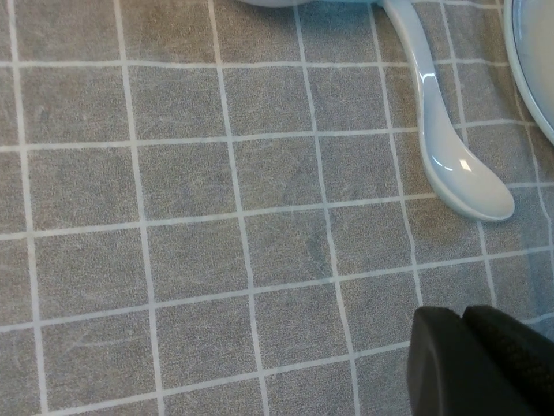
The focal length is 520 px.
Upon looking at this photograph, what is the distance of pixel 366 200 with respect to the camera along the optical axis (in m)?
0.291

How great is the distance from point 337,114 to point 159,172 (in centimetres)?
10.7

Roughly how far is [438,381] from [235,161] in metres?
0.188

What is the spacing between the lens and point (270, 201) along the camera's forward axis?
269mm

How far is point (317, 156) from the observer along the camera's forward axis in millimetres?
284

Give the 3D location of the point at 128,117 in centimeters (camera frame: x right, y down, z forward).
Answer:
(-7.2, -4.4, 25.1)

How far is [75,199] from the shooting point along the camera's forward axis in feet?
0.769

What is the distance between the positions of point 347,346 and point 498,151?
0.514ft

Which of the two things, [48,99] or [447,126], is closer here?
[48,99]

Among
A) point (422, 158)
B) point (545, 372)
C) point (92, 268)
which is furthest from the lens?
point (422, 158)

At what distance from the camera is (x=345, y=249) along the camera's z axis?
28.0 cm

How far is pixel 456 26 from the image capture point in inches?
13.13

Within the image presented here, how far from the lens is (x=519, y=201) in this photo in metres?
0.329

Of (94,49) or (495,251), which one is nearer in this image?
(94,49)

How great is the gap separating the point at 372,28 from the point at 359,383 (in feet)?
0.659

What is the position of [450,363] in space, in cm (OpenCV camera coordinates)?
(3.1, 2.8, 9.5)

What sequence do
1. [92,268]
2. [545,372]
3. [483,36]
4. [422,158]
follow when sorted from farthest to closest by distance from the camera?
[483,36]
[422,158]
[92,268]
[545,372]

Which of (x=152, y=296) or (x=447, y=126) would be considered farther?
(x=447, y=126)

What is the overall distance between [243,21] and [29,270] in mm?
167

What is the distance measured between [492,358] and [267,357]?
6.65 inches

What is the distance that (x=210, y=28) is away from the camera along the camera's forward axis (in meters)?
0.275

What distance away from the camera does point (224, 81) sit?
273 millimetres

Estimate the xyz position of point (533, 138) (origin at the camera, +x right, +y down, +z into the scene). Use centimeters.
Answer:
(16.3, -4.4, 34.1)
